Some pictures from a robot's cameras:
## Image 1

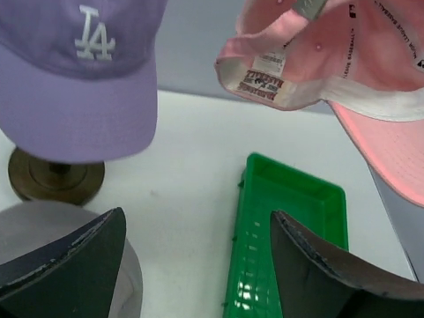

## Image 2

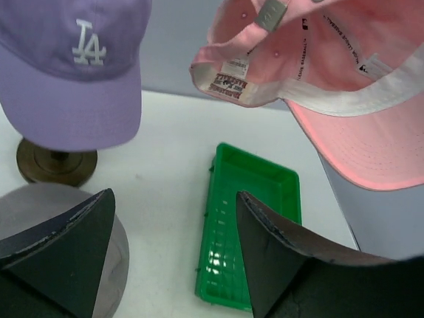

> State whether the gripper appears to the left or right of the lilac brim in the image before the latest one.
right
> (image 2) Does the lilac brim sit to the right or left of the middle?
left
